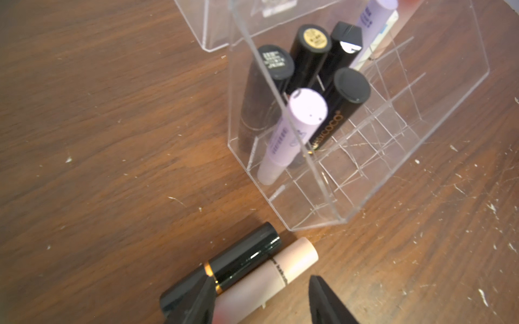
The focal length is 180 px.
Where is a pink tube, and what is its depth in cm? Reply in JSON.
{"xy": [292, 261], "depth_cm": 12.2}
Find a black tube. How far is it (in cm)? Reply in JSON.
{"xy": [247, 252], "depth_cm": 12.1}
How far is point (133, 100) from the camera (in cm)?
15.9
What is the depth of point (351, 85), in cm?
9.6
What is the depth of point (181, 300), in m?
0.105
